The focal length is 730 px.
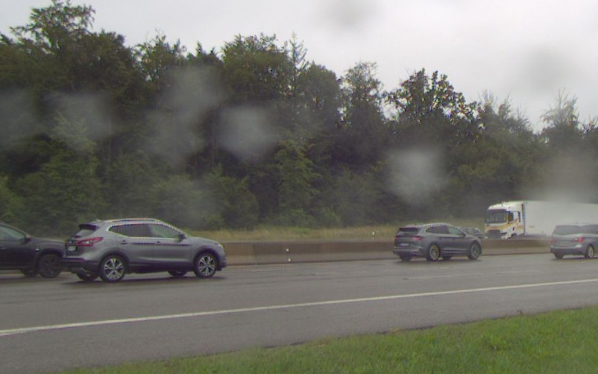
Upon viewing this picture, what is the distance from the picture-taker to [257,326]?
27.1ft

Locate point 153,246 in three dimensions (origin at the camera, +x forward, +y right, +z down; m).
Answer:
(19.46, -3.77, 1.50)

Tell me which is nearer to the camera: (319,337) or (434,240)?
(319,337)

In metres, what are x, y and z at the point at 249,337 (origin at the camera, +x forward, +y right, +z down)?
(7.30, -0.48, 1.44)

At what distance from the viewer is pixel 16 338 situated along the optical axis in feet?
25.4

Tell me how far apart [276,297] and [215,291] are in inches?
77.6

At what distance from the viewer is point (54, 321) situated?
9.40 metres

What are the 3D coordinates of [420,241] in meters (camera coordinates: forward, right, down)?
(30.76, 5.16, 2.23)

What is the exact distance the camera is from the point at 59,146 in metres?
71.4

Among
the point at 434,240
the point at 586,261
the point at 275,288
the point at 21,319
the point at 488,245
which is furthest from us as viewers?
the point at 488,245

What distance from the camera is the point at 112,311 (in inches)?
410

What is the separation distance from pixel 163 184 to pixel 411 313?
2720 inches

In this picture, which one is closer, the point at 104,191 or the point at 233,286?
the point at 233,286

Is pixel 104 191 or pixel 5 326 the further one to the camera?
pixel 104 191

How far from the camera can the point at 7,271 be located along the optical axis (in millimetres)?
20704

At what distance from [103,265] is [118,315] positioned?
9.33 m

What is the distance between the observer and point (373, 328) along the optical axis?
7.88m

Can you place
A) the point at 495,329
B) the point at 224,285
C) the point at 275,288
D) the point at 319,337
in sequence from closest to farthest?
the point at 319,337, the point at 495,329, the point at 275,288, the point at 224,285

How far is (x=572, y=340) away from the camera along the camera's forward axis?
8.30 m

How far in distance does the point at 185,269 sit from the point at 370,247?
1527 cm

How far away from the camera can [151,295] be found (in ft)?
41.9

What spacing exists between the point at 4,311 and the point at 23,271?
1121cm

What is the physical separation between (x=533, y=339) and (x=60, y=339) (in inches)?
203
